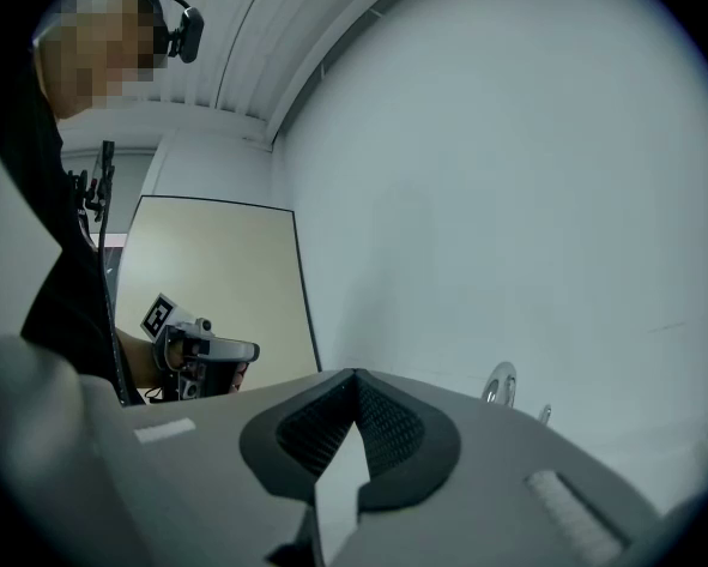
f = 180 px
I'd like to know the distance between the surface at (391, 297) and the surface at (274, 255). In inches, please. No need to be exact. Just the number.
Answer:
28
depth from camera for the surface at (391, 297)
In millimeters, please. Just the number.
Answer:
551
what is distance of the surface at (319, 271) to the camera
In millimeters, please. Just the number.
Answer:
875
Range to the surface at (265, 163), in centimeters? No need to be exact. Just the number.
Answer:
143
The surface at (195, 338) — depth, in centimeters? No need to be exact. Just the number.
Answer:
19
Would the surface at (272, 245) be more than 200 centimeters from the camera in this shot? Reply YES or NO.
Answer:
NO
